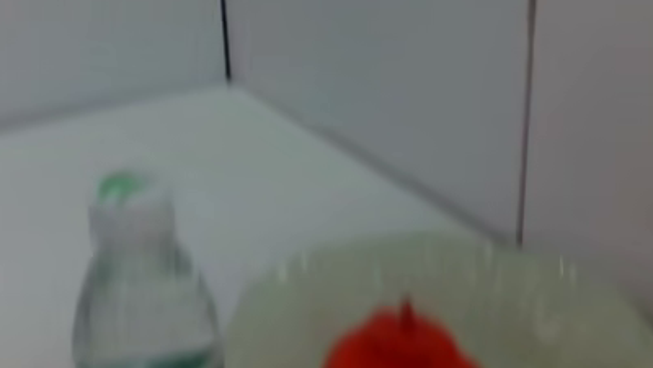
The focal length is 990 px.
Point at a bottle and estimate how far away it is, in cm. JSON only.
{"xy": [147, 352], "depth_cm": 37.8}
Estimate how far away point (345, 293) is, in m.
0.546
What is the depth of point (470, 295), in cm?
55.6
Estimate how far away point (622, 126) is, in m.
0.546
